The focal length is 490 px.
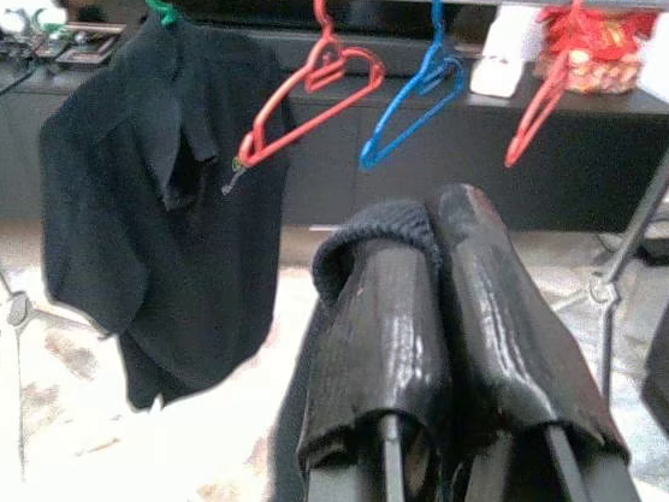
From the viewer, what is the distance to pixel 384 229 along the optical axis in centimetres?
7.7

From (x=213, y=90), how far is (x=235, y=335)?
1.549 ft

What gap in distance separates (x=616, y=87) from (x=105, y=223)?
1.218 meters

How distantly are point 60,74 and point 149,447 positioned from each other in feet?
2.644

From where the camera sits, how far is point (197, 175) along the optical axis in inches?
26.96

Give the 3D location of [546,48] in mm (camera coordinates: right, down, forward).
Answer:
(549, -522, 1240)

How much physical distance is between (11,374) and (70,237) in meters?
0.407

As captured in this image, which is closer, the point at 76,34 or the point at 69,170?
the point at 69,170

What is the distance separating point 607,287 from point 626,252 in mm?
83

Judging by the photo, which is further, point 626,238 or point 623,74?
point 623,74

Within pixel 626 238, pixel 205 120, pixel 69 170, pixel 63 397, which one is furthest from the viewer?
pixel 63 397

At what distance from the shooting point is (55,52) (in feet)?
3.708

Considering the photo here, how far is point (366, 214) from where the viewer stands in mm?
84

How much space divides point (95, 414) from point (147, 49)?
0.783 m

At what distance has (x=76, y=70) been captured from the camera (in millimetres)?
1082

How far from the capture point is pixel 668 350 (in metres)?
1.012

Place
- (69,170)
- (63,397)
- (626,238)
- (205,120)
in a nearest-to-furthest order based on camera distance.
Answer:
(69,170) < (205,120) < (626,238) < (63,397)

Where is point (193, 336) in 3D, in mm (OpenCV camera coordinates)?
(-242, 147, 849)

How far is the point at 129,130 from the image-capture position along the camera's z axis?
594 millimetres

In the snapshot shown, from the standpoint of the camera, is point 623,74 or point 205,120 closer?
point 205,120

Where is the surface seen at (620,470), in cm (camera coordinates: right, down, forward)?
(3.7, 2.8, 6.2)

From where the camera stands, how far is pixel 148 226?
66.8 cm

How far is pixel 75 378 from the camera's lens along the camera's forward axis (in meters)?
1.107
